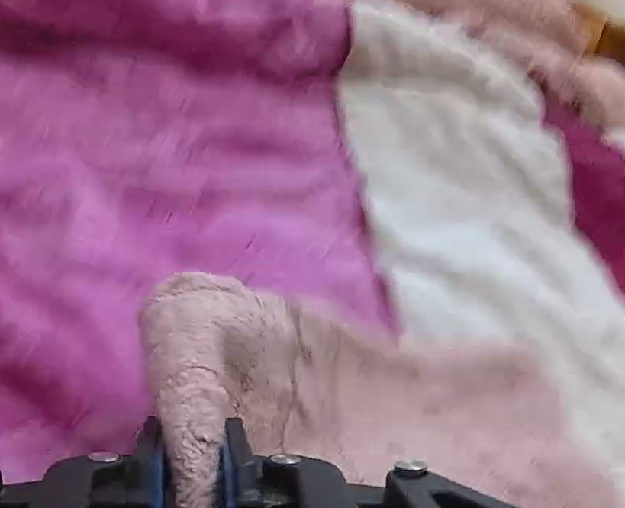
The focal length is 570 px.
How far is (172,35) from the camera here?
52.4 centimetres

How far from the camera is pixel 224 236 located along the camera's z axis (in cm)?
36.8

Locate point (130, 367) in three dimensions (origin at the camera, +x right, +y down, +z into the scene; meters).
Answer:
(-0.081, 0.051, 0.245)

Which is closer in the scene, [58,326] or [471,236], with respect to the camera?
[58,326]

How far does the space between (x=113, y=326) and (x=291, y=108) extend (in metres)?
0.36

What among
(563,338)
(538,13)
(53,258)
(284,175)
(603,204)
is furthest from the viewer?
(538,13)

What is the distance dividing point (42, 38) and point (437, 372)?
1.577ft

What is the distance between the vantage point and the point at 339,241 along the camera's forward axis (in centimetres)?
40.8

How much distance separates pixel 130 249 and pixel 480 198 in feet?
1.16

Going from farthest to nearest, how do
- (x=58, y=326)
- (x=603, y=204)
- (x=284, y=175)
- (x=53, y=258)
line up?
(x=603, y=204)
(x=284, y=175)
(x=53, y=258)
(x=58, y=326)

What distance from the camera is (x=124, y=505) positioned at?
88 millimetres

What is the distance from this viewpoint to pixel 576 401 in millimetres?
345

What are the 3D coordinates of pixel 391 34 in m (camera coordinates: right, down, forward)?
(0.098, -0.252, 0.624)

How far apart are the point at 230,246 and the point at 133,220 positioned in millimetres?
63

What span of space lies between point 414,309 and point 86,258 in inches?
8.12

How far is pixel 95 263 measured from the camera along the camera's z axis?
0.954ft

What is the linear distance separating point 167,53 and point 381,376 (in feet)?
1.37

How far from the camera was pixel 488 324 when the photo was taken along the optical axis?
1.253 ft

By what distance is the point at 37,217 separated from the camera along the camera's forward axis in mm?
306

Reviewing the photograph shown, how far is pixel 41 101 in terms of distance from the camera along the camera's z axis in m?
0.44

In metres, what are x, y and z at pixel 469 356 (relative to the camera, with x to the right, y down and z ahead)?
(0.081, 0.050, 0.280)

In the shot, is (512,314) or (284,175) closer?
(512,314)

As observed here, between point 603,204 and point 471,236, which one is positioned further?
point 603,204
